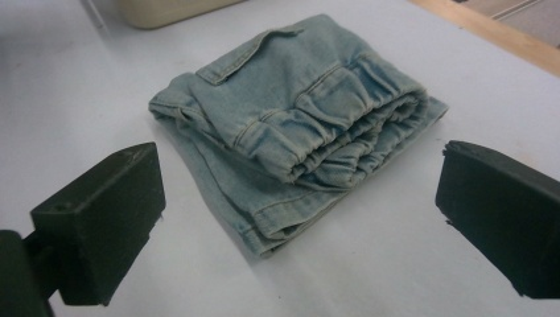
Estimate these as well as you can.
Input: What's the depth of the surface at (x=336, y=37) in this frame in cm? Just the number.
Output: 24.0
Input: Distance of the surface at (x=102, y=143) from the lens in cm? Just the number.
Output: 24.1
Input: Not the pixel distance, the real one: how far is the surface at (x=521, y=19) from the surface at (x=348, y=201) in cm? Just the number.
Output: 227.4
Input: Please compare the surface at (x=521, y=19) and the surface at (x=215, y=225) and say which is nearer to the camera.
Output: surface at (x=215, y=225)
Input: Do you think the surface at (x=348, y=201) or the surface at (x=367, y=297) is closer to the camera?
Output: surface at (x=367, y=297)
